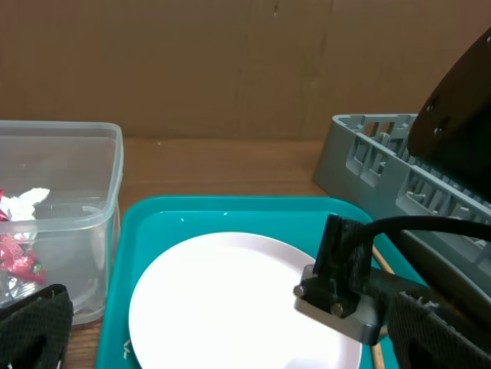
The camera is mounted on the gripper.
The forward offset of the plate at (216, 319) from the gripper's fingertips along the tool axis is 13.0 centimetres.
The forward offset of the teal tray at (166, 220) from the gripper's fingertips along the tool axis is 26.1 centimetres.
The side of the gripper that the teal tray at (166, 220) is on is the left.
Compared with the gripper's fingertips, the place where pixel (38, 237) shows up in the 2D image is higher.
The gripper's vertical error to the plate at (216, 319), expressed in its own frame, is 15.0 centimetres down.
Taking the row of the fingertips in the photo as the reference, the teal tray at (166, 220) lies above it.
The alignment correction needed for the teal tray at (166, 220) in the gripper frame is 7.8 centimetres to the left and 13.6 centimetres down.
